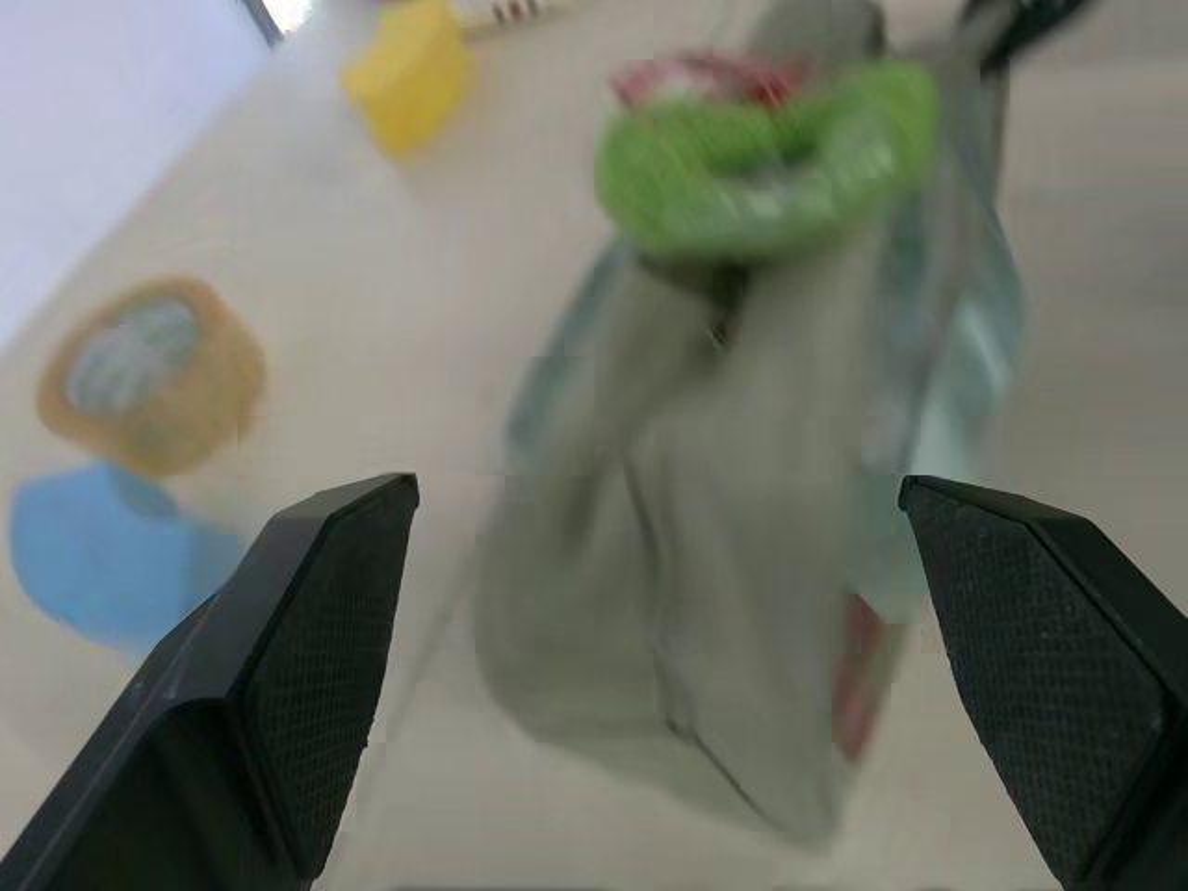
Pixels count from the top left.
How long would the keychain be if I held it up to a ruler? Reply in plain English.
=> Lengthwise, the keychain comes in at around 0.071 meters.
depth of the keychain
Reply in plain English.
=> From the lens, the keychain is about 0.156 meters away.
